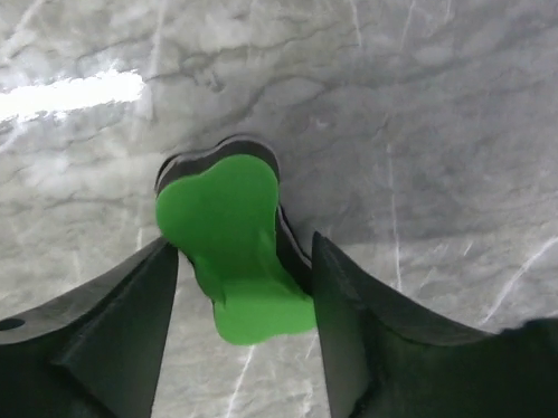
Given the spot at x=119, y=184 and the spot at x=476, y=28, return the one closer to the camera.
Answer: spot at x=476, y=28
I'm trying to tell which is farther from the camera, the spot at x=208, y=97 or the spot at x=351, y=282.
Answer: spot at x=208, y=97
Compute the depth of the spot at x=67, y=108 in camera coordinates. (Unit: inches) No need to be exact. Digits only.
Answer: 5
